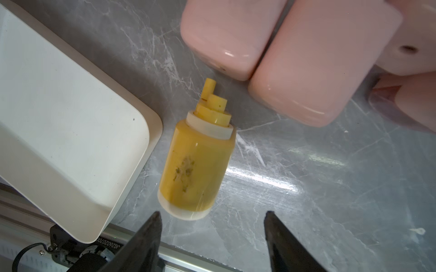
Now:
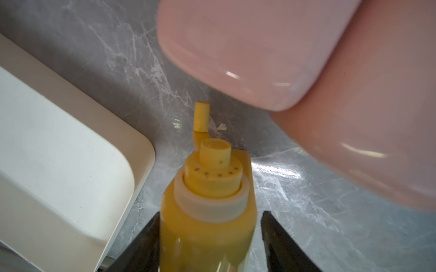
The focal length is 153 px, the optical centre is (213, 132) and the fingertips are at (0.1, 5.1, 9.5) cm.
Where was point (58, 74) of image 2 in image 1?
[91, 62]
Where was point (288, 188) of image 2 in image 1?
[265, 156]
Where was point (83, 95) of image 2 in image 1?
[111, 78]
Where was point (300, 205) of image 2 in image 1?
[274, 169]
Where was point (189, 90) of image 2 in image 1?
[192, 77]
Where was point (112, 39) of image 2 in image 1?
[137, 38]
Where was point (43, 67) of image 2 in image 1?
[82, 56]
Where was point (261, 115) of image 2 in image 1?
[244, 97]
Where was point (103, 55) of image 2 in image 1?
[129, 49]
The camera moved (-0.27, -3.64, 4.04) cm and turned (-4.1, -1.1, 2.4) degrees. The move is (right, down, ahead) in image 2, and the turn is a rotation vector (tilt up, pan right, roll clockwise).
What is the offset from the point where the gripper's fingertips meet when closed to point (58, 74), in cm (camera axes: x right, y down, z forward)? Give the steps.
Same point in image 1: (91, 62)
Lens distortion: small
Without the rotation = (91, 62) rotated by (4.1, 1.1, -2.4) degrees = (89, 55)
Parallax in x = 89 - 58 = 31 px
Pixels from centre = 89 - 213 = -124 px
Depth = (focal length × move right - pixels from centre × move ahead) / parallax = (153 × (-0.27) - (-124) × 4.04) / 31 = (-41.31 - (-500.96)) / 31 = 459.65 / 31 = 14.8 cm
Right of the camera ≈ -15.1 cm
Down from the camera ≈ -5.3 cm
Offset = (right, down, depth) - fingertips = (-15.1, -5.3, 14.8) - (0.1, 5.1, 9.5) = (-15.2, -10.4, 5.3) cm
Between the fingers? no
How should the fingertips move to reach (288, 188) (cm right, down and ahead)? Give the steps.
Same point in image 1: (265, 156)
Lens distortion: small
Without the rotation = (265, 156) rotated by (4.1, 1.1, -2.4) degrees = (269, 143)
Parallax in y = 143 - 188 = -45 px
Pixels from centre = 143 - 132 = 11 px
Depth = (focal length × move down - pixels from centre × move ahead) / parallax = (153 × (-3.64) - 11 × 4.04) / (-45) = (-556.92 - 44.44) / (-45) = -601.36 / (-45) = 13.4 cm
Right of the camera ≈ 6.6 cm
Down from the camera ≈ 4.6 cm
Offset = (right, down, depth) - fingertips = (6.6, 4.6, 13.4) - (0.1, 5.1, 9.5) = (6.5, -0.5, 3.9) cm
Between the fingers? no
